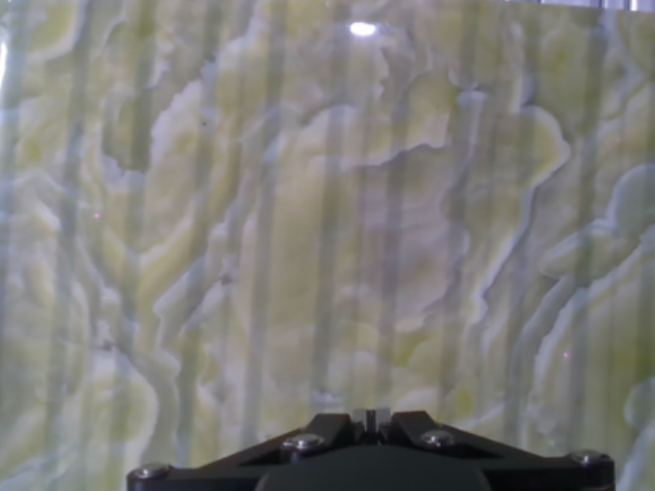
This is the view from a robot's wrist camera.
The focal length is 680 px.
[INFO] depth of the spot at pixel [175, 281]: 43.3 cm.
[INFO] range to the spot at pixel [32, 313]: 43.8 cm.
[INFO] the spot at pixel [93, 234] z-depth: 43.7 cm.
